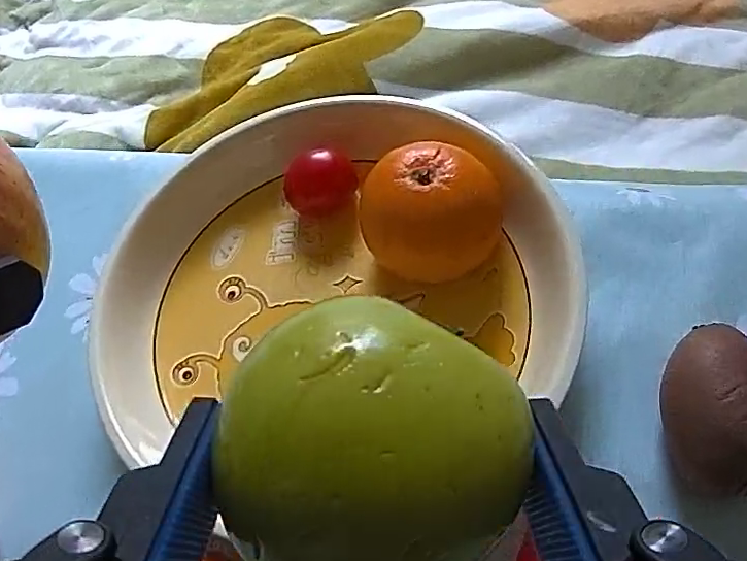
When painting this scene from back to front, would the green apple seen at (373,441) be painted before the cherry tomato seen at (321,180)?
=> no
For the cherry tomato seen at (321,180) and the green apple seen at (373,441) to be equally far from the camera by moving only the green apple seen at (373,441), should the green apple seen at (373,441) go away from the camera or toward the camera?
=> away from the camera
